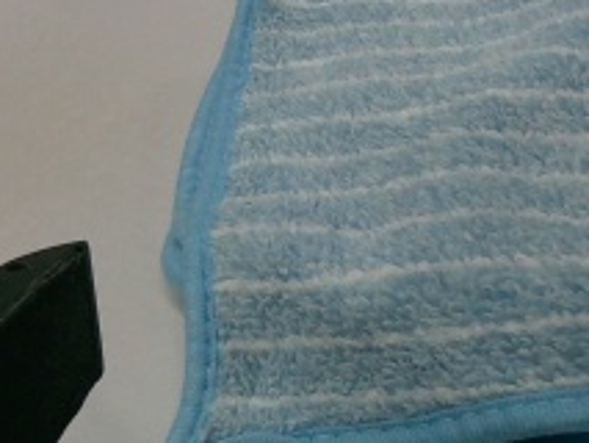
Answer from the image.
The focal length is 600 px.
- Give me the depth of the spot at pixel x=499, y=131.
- Estimated at 6.1 in.
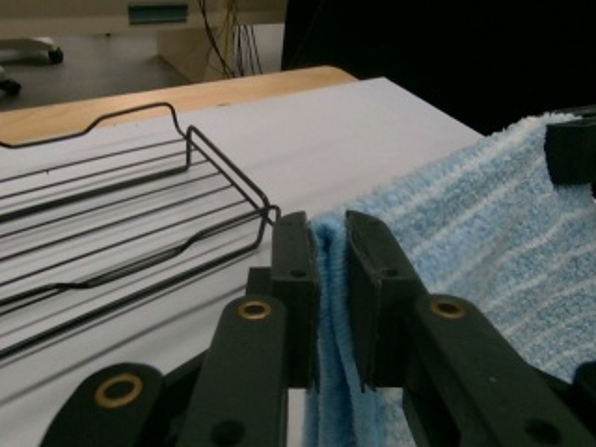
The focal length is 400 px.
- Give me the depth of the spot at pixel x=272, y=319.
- Estimated at 2.7 in.
